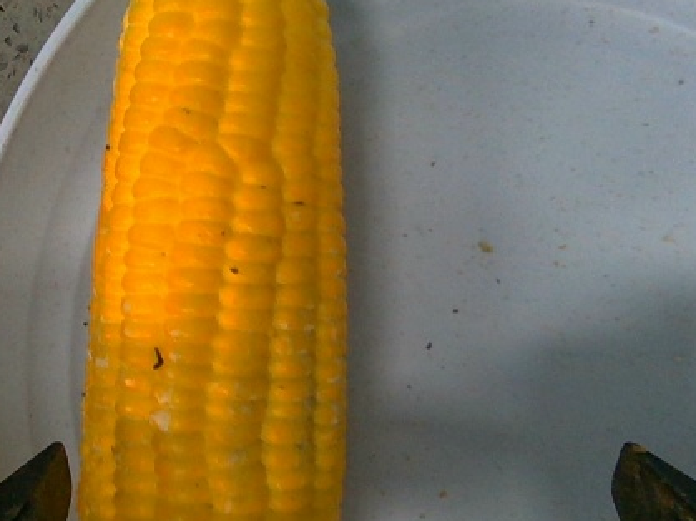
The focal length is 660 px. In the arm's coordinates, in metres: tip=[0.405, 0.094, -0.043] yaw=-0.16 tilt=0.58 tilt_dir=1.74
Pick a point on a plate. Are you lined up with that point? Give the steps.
Plate: at (575, 80)
Where the gripper would land: (332, 450)
Error right in the image ≈ 0.044 m
Error up in the image ≈ 0.071 m
Image right, in the arm's axes = (cos(yaw), sin(yaw)) = (cos(-0.16), sin(-0.16)) = (0.987, -0.159)
Image up, in the arm's axes = (-sin(yaw), cos(yaw)) = (0.159, 0.987)
Move = error right × image right + error up × image up = 0.044 × (0.987, -0.159) + 0.071 × (0.159, 0.987) = (0.055, 0.063) m
Goal = tip + move = (0.405, 0.094) + (0.055, 0.063) = (0.460, 0.157) m
Length of the move = √(0.055² + 0.063²) = 0.084 m
Lined up (within 0.02 m)? 0.084 ≥ 0.02, so no
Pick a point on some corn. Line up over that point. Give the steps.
Corn: at (213, 412)
Where the gripper would land: (332, 450)
Error right in the image ≈ -0.016 m
Error up in the image ≈ 0.007 m
Image right, in the arm's axes = (cos(yaw), sin(yaw)) = (cos(-0.16), sin(-0.16)) = (0.987, -0.159)
Image up, in the arm's axes = (-sin(yaw), cos(yaw)) = (0.159, 0.987)
Move = error right × image right + error up × image up = -0.016 × (0.987, -0.159) + 0.007 × (0.159, 0.987) = (-0.015, 0.009) m
Goal = tip + move = (0.405, 0.094) + (-0.015, 0.009) = (0.390, 0.103) m
Length of the move = √((-0.015)² + 0.009²) = 0.017 m
Already lined up (within 0.02 m)? 0.017 < 0.02, so yes
